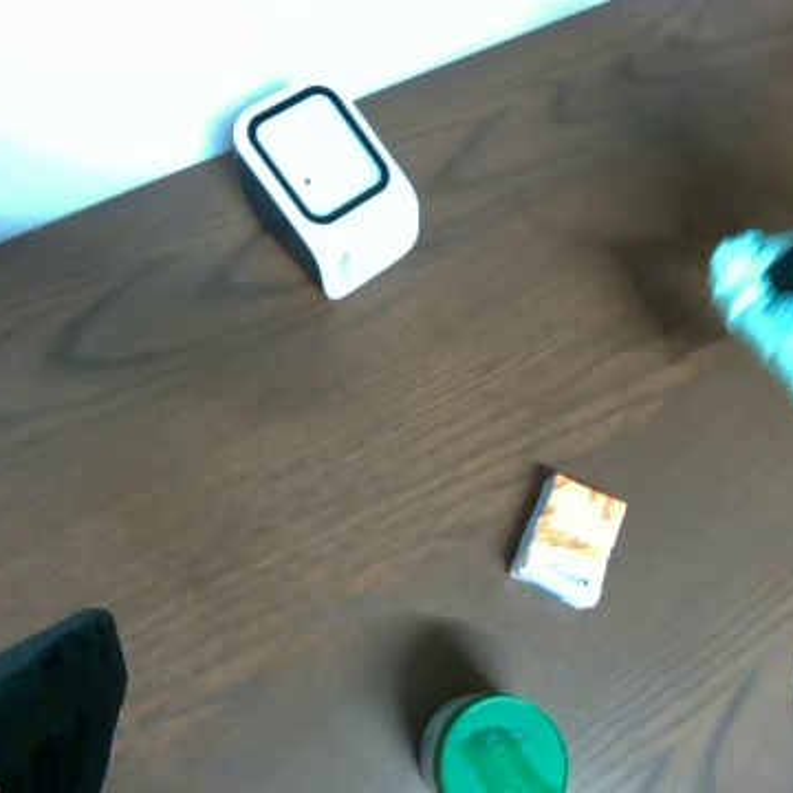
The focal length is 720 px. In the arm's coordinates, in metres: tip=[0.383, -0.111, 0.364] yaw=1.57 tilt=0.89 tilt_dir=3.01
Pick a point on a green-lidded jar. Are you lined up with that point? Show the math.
Green-lidded jar: at (492, 741)
Going straight down, the gripper lands at: (353, 700)
Gap right in the image: about 0.067 m
Gap up in the image: about -0.019 m
Image right, in the arm's axes = (cos(yaw), sin(yaw)) = (cos(1.57), sin(1.57)) = (0.001, 1.000)
Image up, in the arm's axes = (-sin(yaw), cos(yaw)) = (-1.000, 0.001)
Move = gap right * image right + gap up * image up = 0.067 * (0.001, 1.000) + (-0.019) * (-1.000, 0.001) = (0.019, 0.067) m
Goal = tip + move = (0.383, -0.111) + (0.019, 0.067) = (0.402, -0.044) m
Distance to move = sqrt(0.019^2 + 0.067^2) = 0.070 m
Lined up (within 0.02 m)? 0.070 >= 0.02, so no
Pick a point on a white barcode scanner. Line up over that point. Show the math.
White barcode scanner: at (331, 197)
Going straight down, the gripper lands at: (353, 700)
Gap right in the image: about -0.038 m
Gap up in the image: about 0.310 m
Image right, in the arm's axes = (cos(yaw), sin(yaw)) = (cos(1.57), sin(1.57)) = (0.001, 1.000)
Image up, in the arm's axes = (-sin(yaw), cos(yaw)) = (-1.000, 0.001)
Move = gap right * image right + gap up * image up = -0.038 * (0.001, 1.000) + 0.310 * (-1.000, 0.001) = (-0.310, -0.038) m
Goal = tip + move = (0.383, -0.111) + (-0.310, -0.038) = (0.073, -0.149) m
Distance to move = sqrt((-0.310)^2 + (-0.038)^2) = 0.312 m
Lined up to begin with (within 0.02 m)? 0.312 >= 0.02, so no
